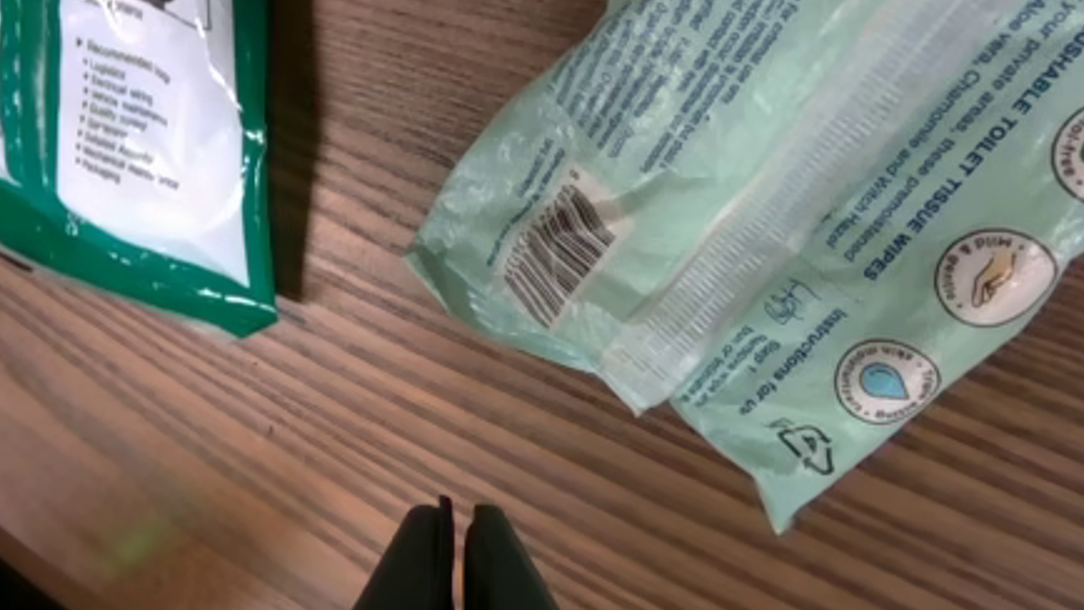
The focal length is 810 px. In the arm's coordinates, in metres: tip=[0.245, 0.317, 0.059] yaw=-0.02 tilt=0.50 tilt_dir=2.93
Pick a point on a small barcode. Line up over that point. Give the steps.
Small barcode: pixel (560, 246)
Spot straight below the gripper: (590, 377)
Offset right in the image ≈ -0.006 m
Offset up in the image ≈ 0.022 m
Image right, in the arm's axes = (cos(yaw), sin(yaw)) = (cos(-0.02), sin(-0.02)) = (1.000, -0.020)
Image up, in the arm's axes = (-sin(yaw), cos(yaw)) = (0.020, 1.000)
Move = offset right * image right + offset up * image up = -0.006 * (1.000, -0.020) + 0.022 * (0.020, 1.000) = (-0.006, 0.022) m
Goal = tip + move = (0.245, 0.317) + (-0.006, 0.022) = (0.239, 0.339) m
Length of the move = sqrt((-0.006)^2 + 0.022^2) = 0.023 m
Lined up already (within 0.02 m)? 0.023 >= 0.02, so no
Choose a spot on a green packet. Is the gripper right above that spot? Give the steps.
Green packet: pixel (917, 63)
Spot straight below the gripper: (590, 377)
Offset right in the image ≈ 0.039 m
Offset up in the image ≈ 0.054 m
Image right, in the arm's axes = (cos(yaw), sin(yaw)) = (cos(-0.02), sin(-0.02)) = (1.000, -0.020)
Image up, in the arm's axes = (-sin(yaw), cos(yaw)) = (0.020, 1.000)
Move = offset right * image right + offset up * image up = 0.039 * (1.000, -0.020) + 0.054 * (0.020, 1.000) = (0.040, 0.053) m
Goal = tip + move = (0.245, 0.317) + (0.040, 0.053) = (0.285, 0.370) m
Length of the move = sqrt(0.040^2 + 0.053^2) = 0.066 m
Lined up (within 0.02 m)? 0.066 >= 0.02, so no
